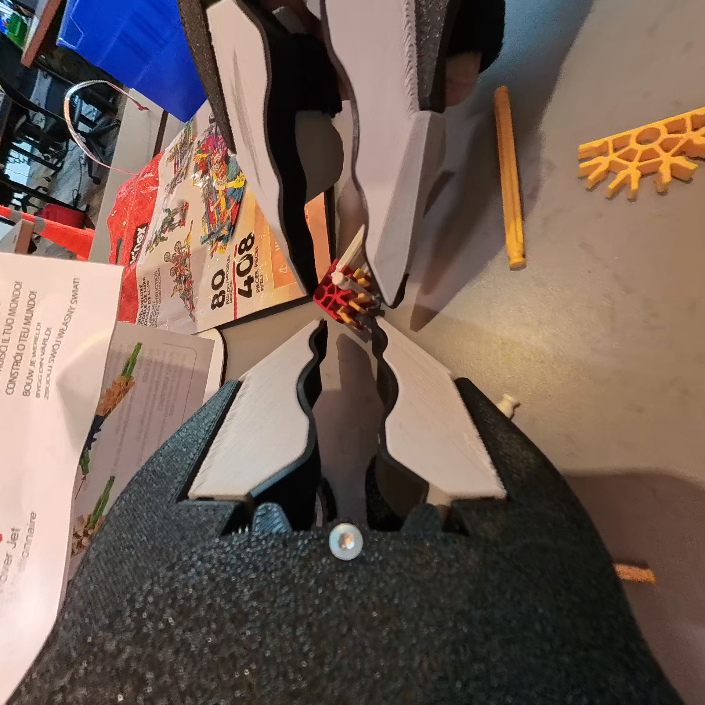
<question>How much is the distance from the point at (17, 618) to the grey table @ (572, 381)?
[A] 16.7 cm [B] 8.7 cm</question>
<answer>A</answer>
<question>How much is the distance from the point at (183, 394) to the point at (131, 181)?
[A] 39.9 cm [B] 18.9 cm</question>
<answer>A</answer>
<question>How much is the distance from the point at (106, 102) to the point at (639, 205)?
[A] 266.7 cm [B] 1294.6 cm [C] 451.6 cm [D] 764.6 cm</question>
<answer>C</answer>
<question>How much is the distance from the point at (378, 248) to the point at (280, 218)?
[A] 2.4 cm [B] 9.2 cm [C] 4.7 cm [D] 18.3 cm</question>
<answer>C</answer>
<question>How far away from the viewer does the grey table @ (572, 381) sit?
[A] 22.5 cm [B] 98.2 cm [C] 10.7 cm [D] 47.0 cm</question>
<answer>C</answer>
